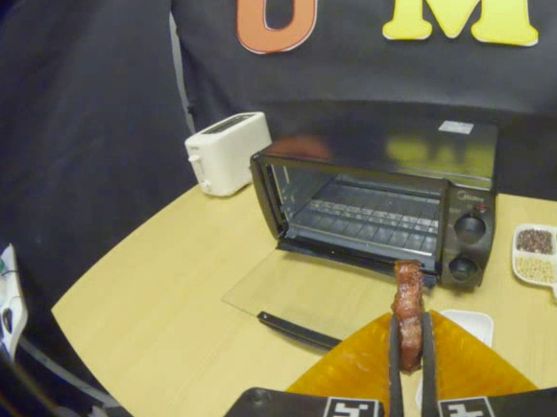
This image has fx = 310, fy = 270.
The spot at 475,403 sits 0.052 m from the camera.
Between the spot at 305,210 and the spot at 362,321, the one that lies farther from the camera is the spot at 305,210.
The depth offset of the spot at 237,7 relative to the spot at 491,23 is 0.339 m.
The actual distance between the spot at 475,403 and the spot at 305,210 is close to 0.514 m.
Of the spot at 404,13 and the spot at 488,24, the one in front from the camera's view is the spot at 488,24.
The distance separating the spot at 491,23 and the spot at 237,7 is roughly 0.729 m.
In the real scene, the spot at 362,321 and the spot at 404,13 are separated by 0.718 m, point to point.
